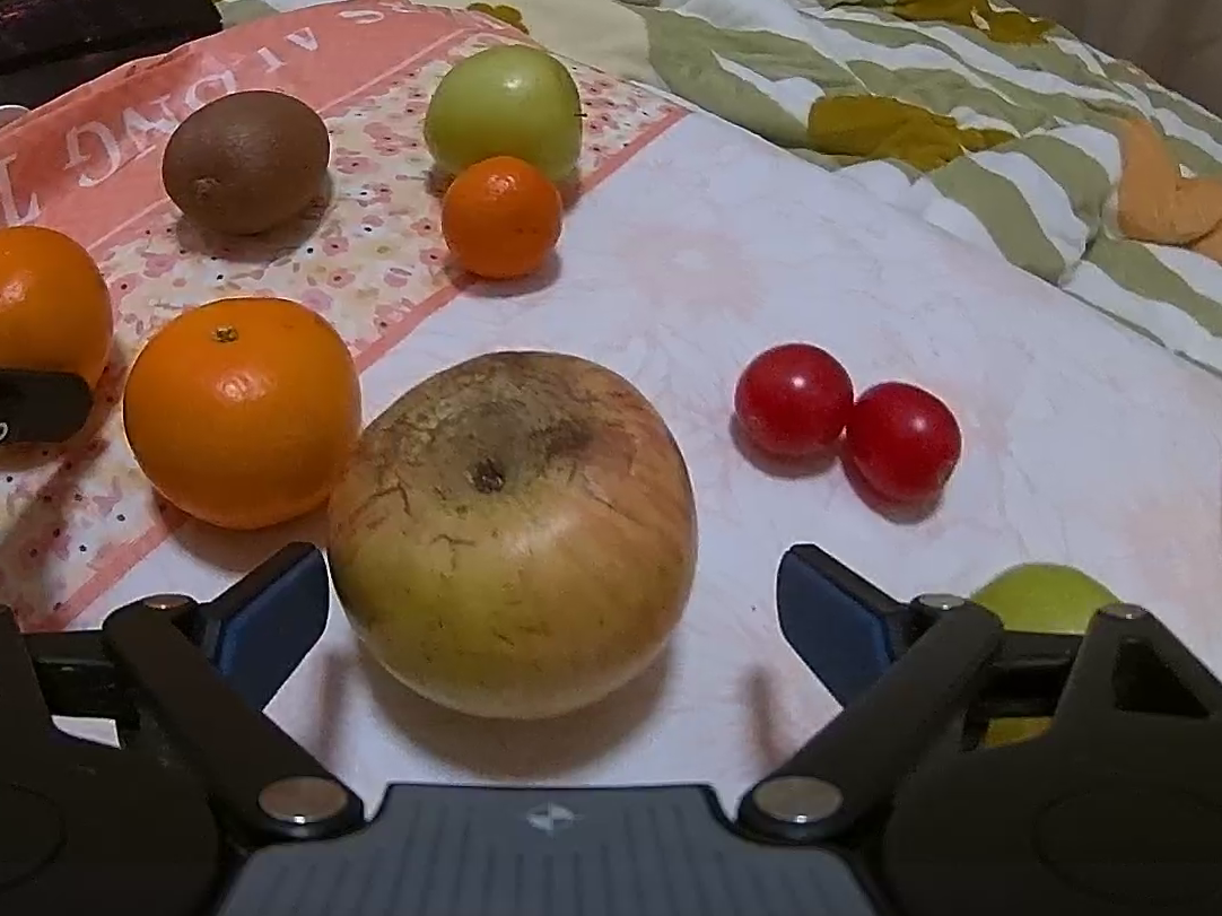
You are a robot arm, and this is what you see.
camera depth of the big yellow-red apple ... 5.3 in
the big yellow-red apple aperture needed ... 2.6 in
